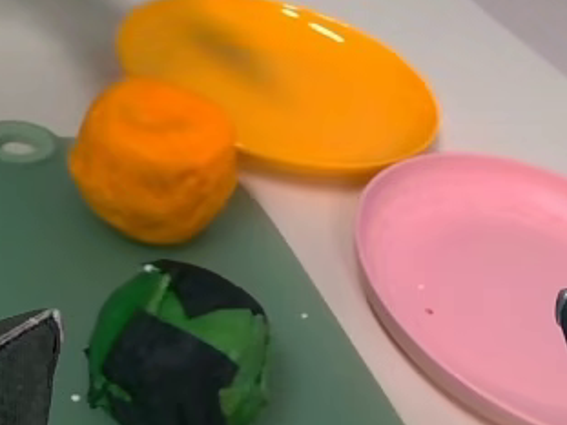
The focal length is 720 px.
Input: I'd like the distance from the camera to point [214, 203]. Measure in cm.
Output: 30.8
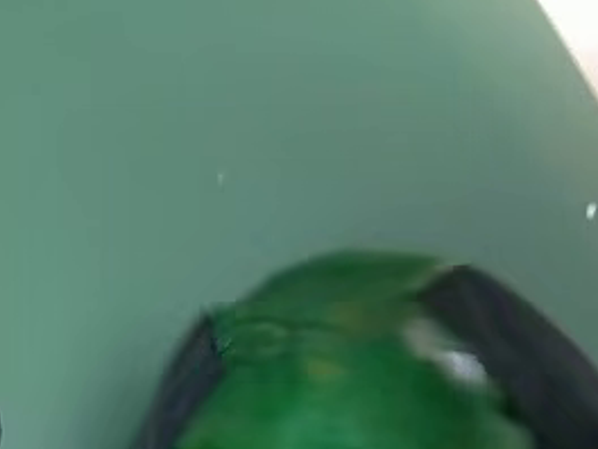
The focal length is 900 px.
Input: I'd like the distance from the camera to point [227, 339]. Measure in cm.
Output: 9.3
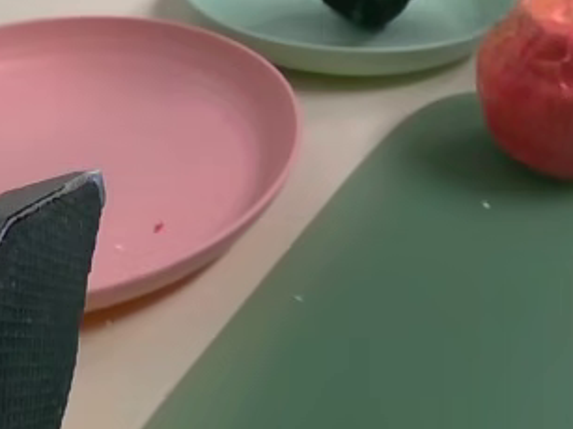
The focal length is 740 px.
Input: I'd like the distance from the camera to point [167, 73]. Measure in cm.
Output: 34.5
